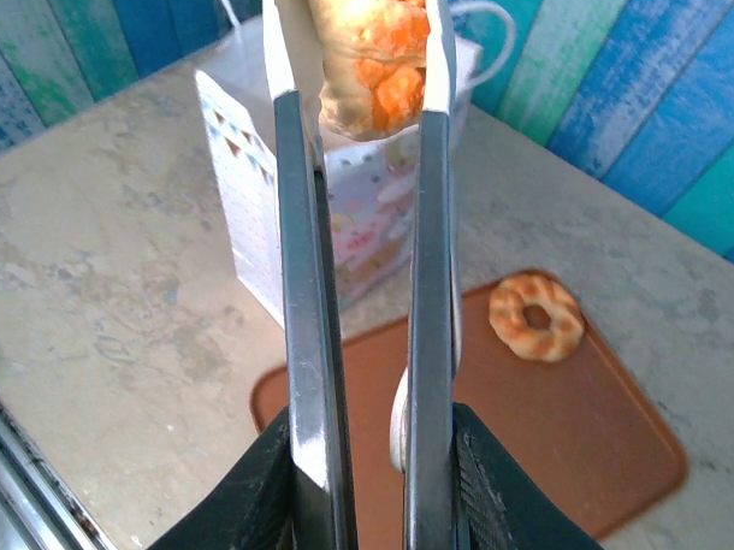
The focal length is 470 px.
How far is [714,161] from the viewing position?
0.570 m

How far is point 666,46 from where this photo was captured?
53.1cm

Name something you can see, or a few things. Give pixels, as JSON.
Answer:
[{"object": "ring-shaped pastry", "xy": [537, 317]}]

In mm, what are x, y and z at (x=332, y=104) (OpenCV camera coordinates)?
(-12, -57, 157)

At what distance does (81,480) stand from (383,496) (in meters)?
0.273

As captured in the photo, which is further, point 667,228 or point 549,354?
point 667,228

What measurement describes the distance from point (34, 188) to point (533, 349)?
62.9cm

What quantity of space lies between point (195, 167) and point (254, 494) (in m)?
0.624

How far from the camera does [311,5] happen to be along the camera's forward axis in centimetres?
14.4

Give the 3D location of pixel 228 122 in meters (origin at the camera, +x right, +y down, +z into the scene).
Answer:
(-0.099, -0.109, 0.335)

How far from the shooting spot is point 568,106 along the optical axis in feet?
2.139

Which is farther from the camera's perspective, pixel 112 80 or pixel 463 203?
pixel 112 80

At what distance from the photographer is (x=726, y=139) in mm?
547

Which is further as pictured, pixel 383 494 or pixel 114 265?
pixel 114 265

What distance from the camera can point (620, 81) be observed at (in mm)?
586

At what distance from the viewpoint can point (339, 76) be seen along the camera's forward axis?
0.153 metres

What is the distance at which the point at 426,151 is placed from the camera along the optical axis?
10.6cm

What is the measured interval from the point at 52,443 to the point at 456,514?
19.87 inches
